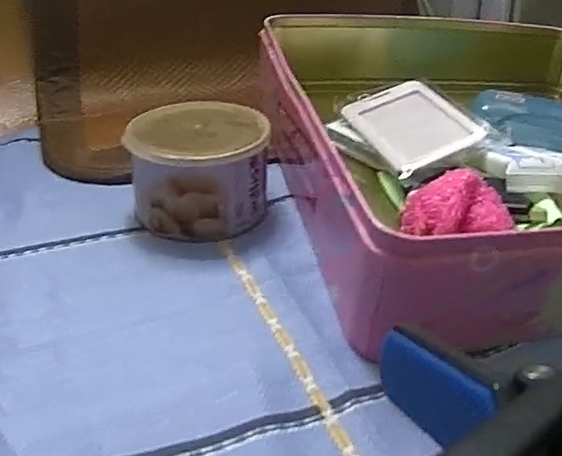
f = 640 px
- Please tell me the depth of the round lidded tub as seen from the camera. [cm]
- 34.8 cm
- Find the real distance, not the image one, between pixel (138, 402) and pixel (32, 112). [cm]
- 34.7 cm
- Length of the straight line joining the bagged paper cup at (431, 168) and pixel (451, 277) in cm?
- There isn't a bagged paper cup in this view.
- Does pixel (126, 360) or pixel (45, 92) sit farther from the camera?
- pixel (45, 92)
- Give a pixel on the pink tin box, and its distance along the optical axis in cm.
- (501, 280), 27.9 cm
